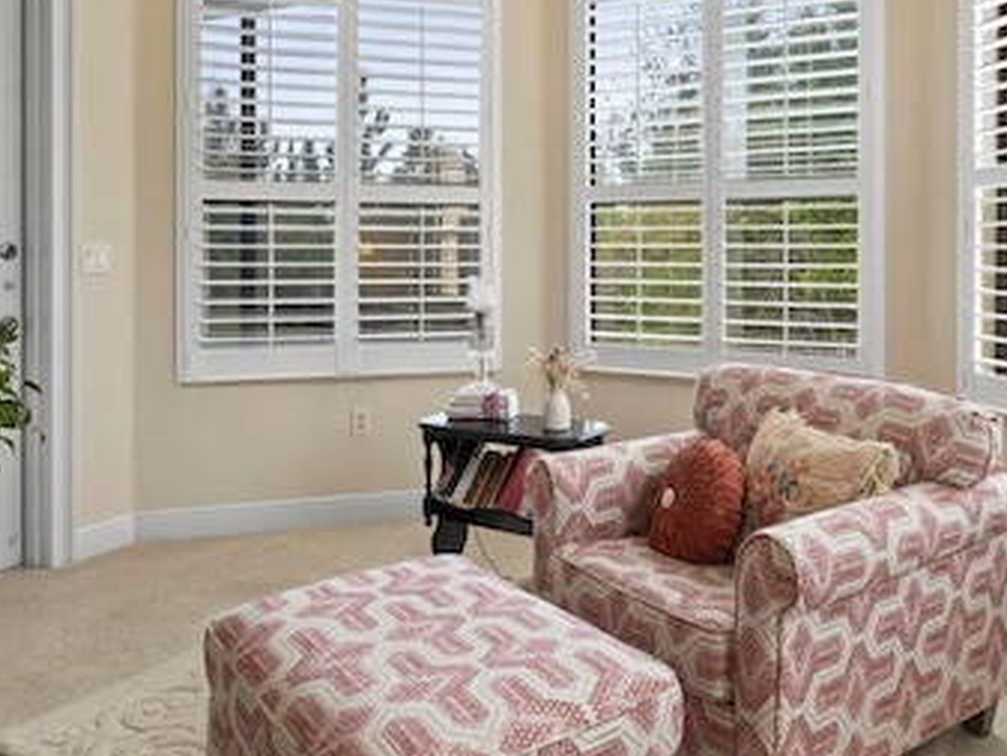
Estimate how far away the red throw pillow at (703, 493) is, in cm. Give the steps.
Edges: (698, 437), (698, 565)
Physical size ≈ 31.0 cm
Size in pixels = 565 - 437 = 128 px
Focal length ≈ 960 px
Depth = focal length × physical size / size in pixels = 960 × 31.0 / 128 = 232.5 cm
